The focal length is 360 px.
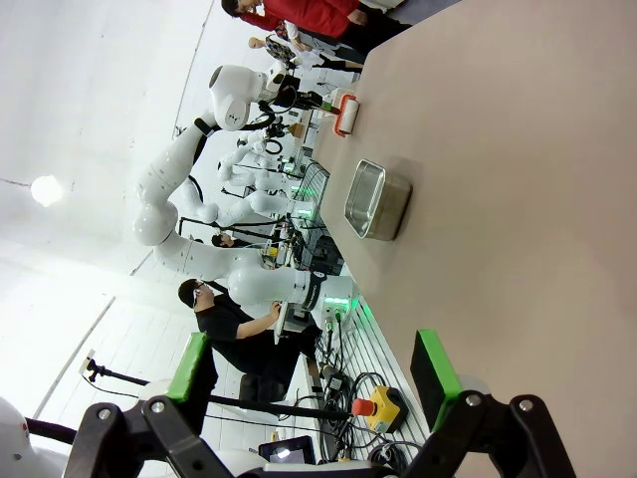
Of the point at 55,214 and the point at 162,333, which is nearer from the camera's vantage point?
the point at 162,333

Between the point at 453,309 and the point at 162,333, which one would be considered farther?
the point at 162,333

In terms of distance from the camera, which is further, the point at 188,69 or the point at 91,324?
the point at 188,69

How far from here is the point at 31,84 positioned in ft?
10.639

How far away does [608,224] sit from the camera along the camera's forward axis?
223 mm

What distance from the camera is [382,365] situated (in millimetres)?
854

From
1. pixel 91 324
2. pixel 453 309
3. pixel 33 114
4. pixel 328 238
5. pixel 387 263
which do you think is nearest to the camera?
pixel 453 309

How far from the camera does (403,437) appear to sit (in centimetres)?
67.1

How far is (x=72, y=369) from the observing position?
2.527 m

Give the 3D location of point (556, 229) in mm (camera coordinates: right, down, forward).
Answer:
(216, -14, 281)

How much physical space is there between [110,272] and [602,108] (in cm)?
491.2

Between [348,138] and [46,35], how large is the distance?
183.31 inches

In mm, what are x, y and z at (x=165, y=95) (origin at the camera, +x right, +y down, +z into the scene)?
(-1857, -1816, 3860)

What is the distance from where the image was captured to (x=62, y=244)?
13.575 feet

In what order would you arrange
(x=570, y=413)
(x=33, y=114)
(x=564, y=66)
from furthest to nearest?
(x=33, y=114) > (x=564, y=66) > (x=570, y=413)

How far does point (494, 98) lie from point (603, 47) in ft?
0.600

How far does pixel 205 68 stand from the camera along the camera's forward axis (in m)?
3.856

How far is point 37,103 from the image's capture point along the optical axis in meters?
3.376

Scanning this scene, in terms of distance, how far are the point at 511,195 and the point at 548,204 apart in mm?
60

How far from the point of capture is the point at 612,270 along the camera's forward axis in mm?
212

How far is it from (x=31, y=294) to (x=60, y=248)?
1.163m

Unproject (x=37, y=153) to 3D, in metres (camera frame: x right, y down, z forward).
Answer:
(-3.720, -1.208, 3.642)

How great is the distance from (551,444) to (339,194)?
1.003 m
